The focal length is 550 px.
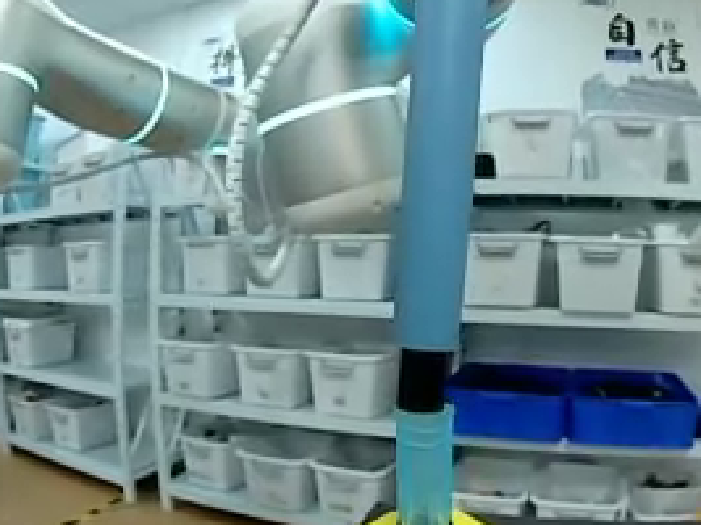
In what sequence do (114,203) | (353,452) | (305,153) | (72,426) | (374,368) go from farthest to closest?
(72,426) → (114,203) → (353,452) → (374,368) → (305,153)

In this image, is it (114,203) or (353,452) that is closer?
(353,452)

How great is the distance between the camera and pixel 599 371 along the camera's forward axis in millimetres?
2044

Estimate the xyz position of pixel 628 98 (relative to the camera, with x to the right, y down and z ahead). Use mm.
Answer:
(1149, -726, 2069)

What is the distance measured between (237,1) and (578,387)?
2636mm

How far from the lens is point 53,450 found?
2.572 m

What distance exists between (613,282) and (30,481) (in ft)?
9.336

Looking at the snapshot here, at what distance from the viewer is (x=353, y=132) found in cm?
35.1

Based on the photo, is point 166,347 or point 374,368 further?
point 166,347

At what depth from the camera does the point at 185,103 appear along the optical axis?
0.615 metres

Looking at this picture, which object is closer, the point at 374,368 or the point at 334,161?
the point at 334,161

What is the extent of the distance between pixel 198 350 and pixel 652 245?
1.697 meters

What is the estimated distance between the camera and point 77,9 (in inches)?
114.57

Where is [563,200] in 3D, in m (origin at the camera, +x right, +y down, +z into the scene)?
(0.829, -0.256, 2.065)

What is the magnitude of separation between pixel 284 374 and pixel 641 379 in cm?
138.5

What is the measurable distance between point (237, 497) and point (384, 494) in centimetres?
67.0

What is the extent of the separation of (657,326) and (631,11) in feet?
4.862

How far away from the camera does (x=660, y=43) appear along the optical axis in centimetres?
201.8

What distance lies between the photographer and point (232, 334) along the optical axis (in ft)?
8.795

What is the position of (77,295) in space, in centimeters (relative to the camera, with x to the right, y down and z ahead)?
(-131.5, 12.7, 242.8)

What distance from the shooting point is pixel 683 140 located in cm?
154.5

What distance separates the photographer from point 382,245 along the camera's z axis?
6.321 ft

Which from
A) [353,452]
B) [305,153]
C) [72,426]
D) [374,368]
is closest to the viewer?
[305,153]
